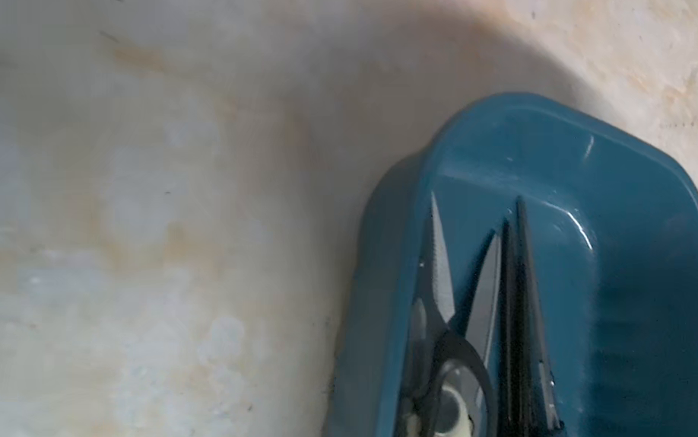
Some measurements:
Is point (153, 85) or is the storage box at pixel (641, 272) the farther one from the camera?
The storage box at pixel (641, 272).

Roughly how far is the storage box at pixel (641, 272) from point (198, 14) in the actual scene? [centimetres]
Roughly 21.8 centimeters.

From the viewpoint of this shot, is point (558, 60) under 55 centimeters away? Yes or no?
Yes.

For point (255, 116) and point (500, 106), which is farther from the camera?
Point (255, 116).

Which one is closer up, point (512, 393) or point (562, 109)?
Point (562, 109).

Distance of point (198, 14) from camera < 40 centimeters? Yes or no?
Yes.

